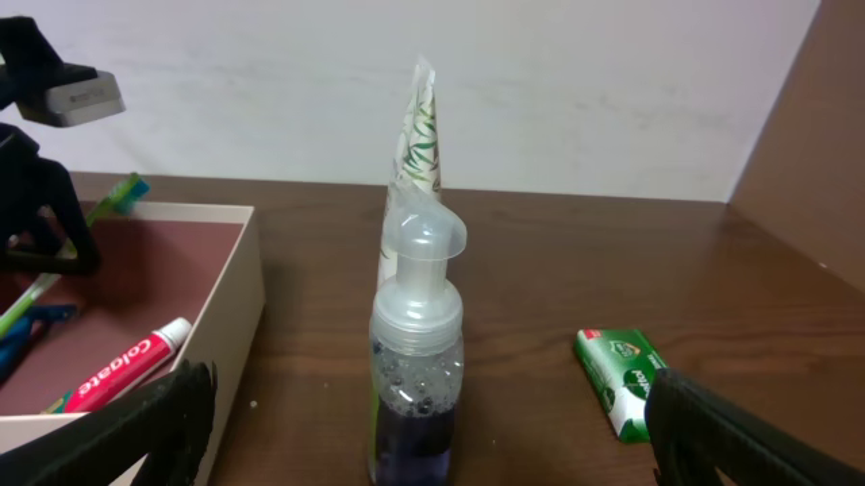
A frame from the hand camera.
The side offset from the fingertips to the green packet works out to 0.138 m to the right.
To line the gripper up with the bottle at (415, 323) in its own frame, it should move 0.006 m to the left and 0.036 m down.
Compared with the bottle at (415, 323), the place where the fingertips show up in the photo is lower.
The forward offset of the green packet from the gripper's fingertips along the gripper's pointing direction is 0.183 m.
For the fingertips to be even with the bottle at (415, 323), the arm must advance 0.081 m.
